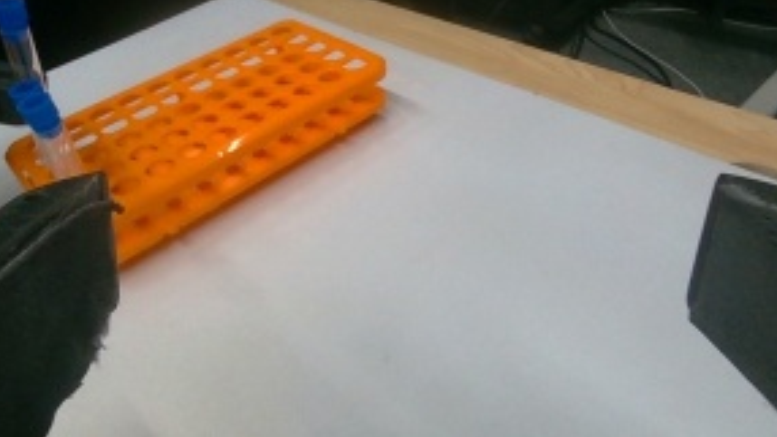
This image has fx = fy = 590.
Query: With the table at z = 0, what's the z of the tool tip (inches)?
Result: about 7.0 inches
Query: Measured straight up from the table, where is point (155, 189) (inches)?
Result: about 1.8 inches
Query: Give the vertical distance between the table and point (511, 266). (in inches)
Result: about 0.0 inches
